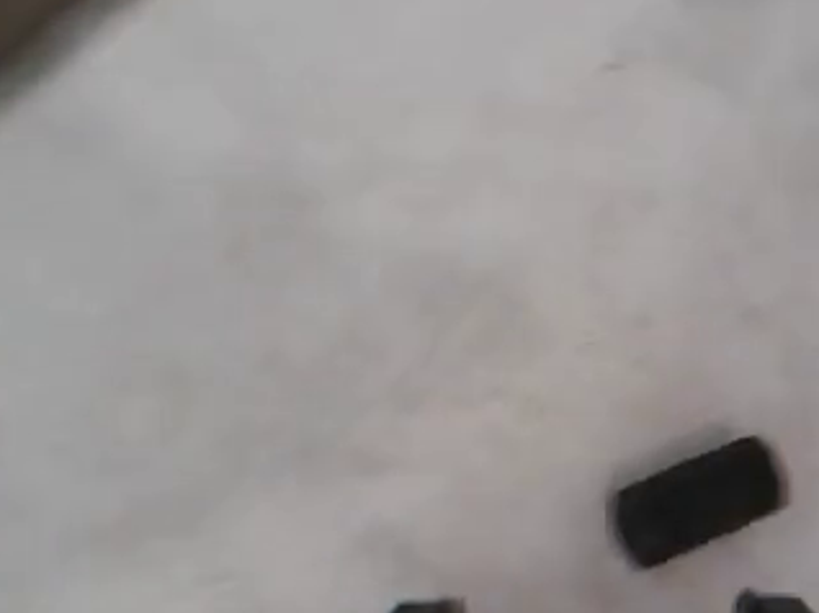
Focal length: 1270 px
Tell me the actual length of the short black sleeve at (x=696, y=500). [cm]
3.9 cm
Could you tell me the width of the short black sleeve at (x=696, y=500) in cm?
1.8 cm
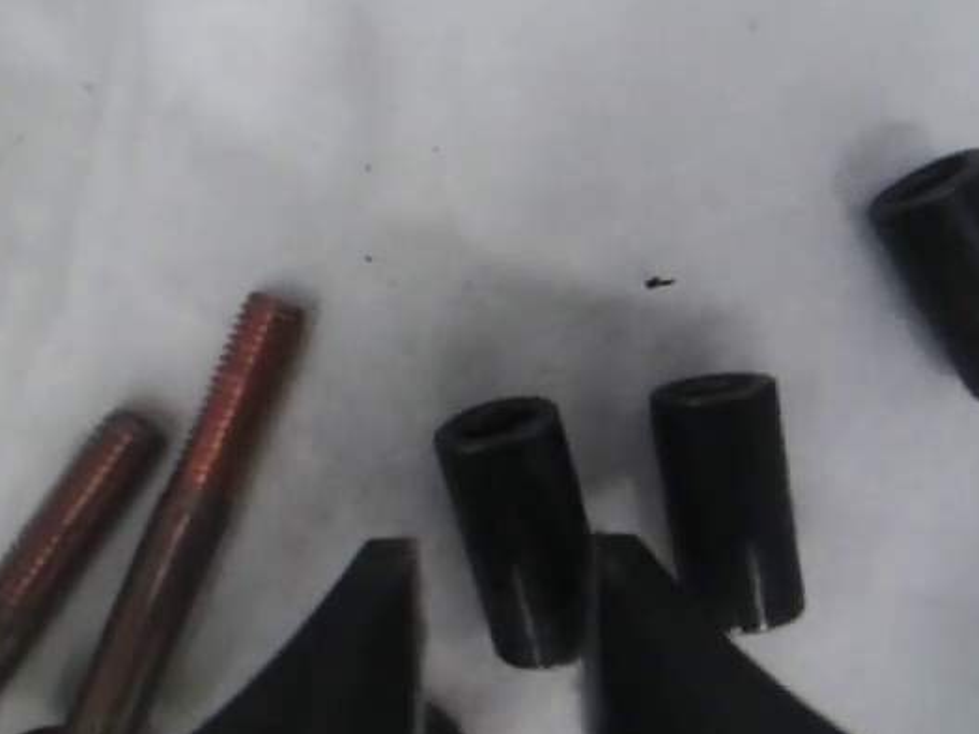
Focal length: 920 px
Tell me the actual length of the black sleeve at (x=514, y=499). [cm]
3.8 cm
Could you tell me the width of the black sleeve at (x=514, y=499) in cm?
1.7 cm
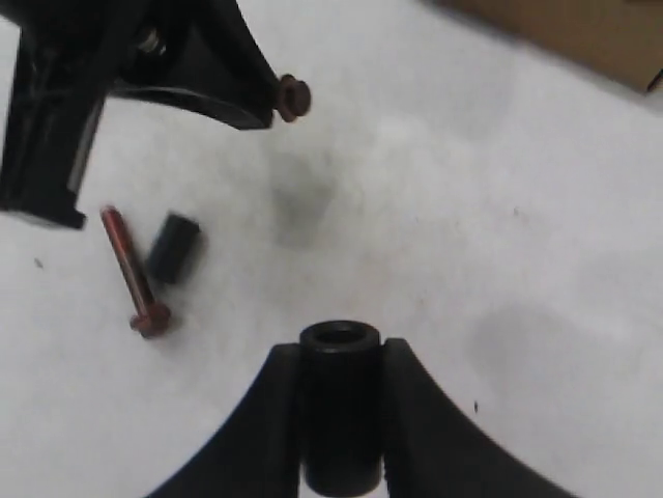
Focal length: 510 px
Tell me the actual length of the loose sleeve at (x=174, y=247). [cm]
3.4 cm
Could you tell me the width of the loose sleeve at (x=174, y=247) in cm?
1.8 cm
